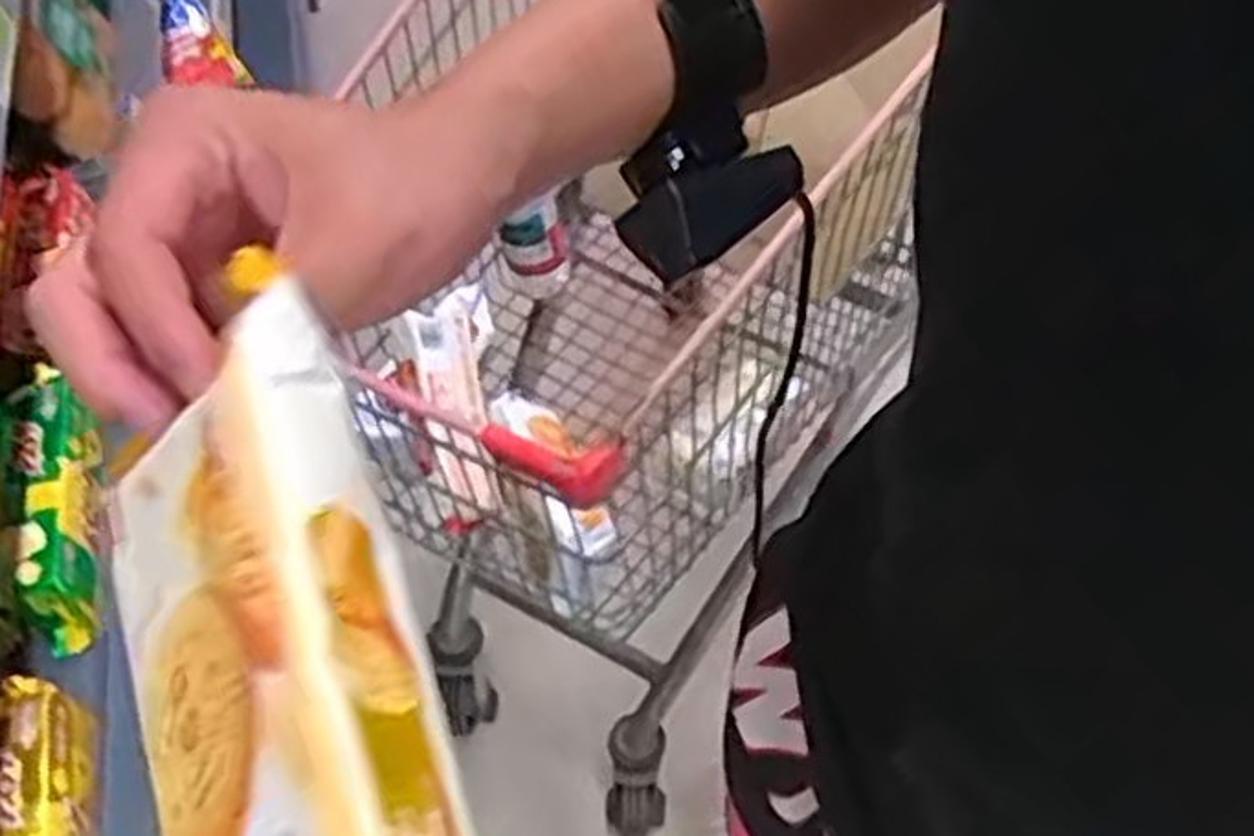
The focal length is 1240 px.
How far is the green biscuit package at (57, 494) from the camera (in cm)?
77.0
